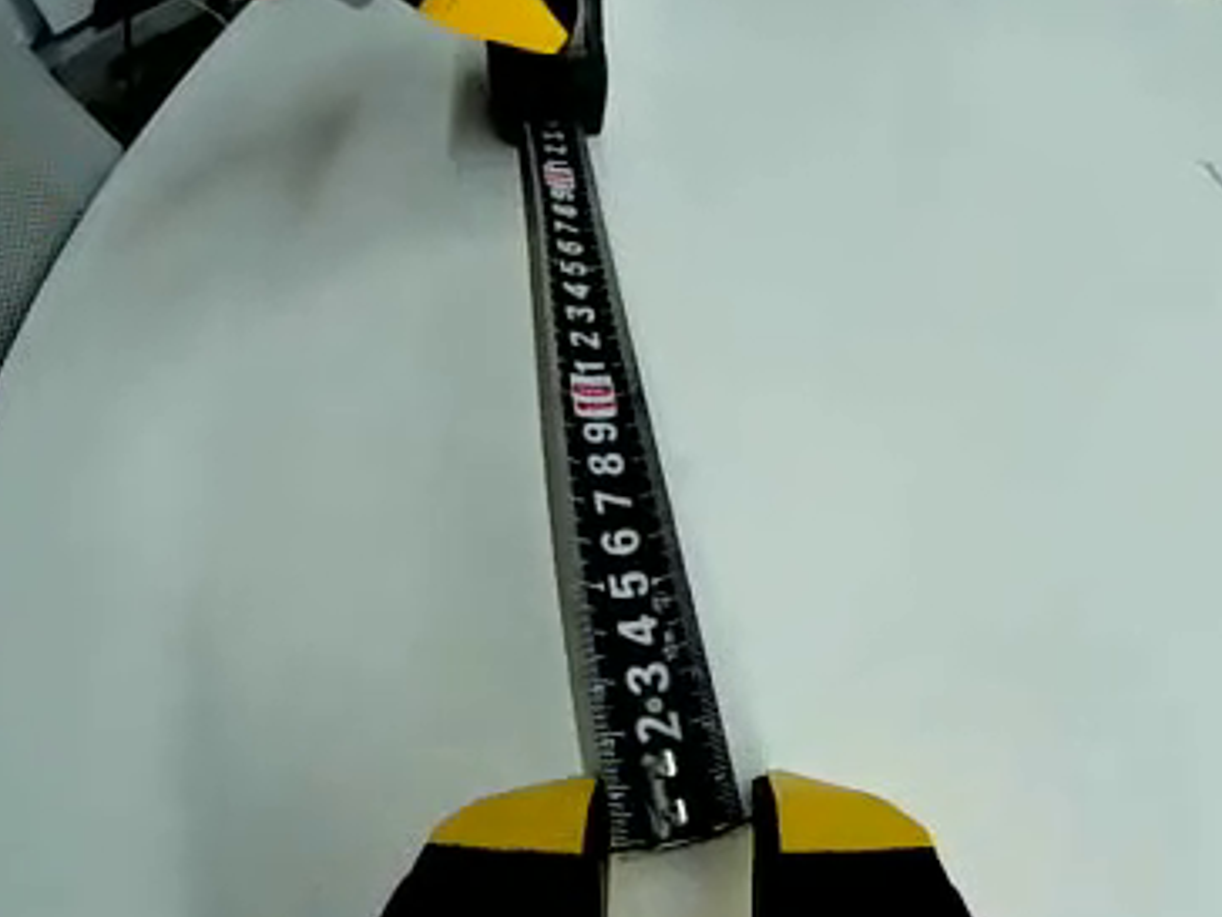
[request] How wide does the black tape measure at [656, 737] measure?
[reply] Approx. 2.4 centimeters.
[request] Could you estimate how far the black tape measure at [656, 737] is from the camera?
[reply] Approx. 11.9 centimeters.
